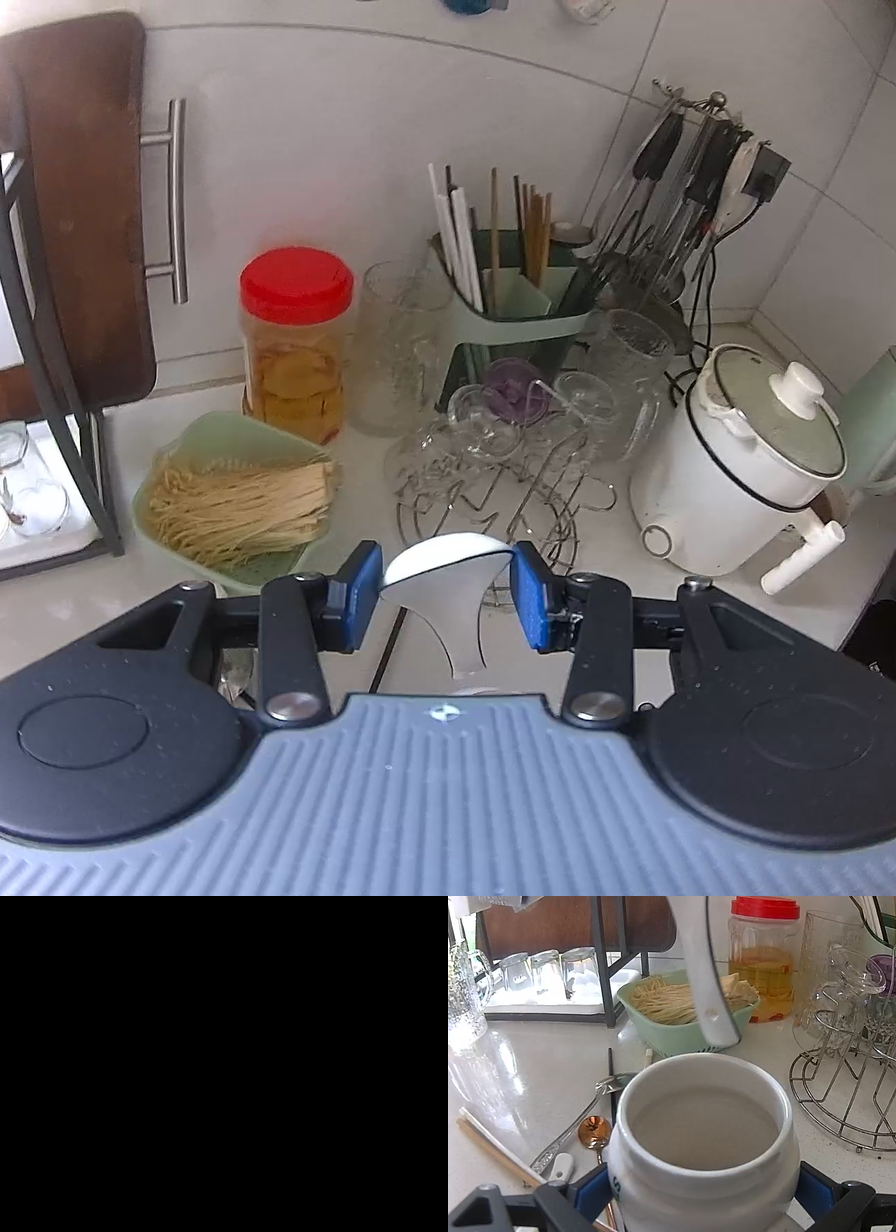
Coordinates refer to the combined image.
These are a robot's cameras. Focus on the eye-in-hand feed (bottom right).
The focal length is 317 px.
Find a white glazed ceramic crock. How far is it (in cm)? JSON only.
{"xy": [704, 1144], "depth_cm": 13.8}
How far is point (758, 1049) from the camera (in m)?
0.370
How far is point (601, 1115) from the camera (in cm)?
28.5
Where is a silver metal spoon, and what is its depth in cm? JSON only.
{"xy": [578, 1123], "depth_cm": 27.3}
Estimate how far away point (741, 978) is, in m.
0.399
